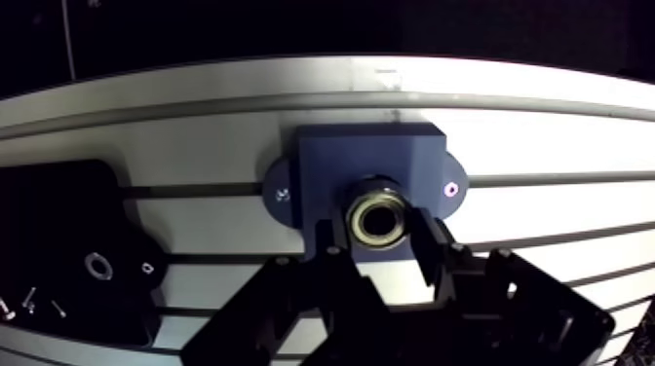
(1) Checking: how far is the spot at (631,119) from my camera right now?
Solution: 7.7 inches
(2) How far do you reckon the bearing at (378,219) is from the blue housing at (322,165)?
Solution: 1.5 inches
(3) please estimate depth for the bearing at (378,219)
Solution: 7.1 inches
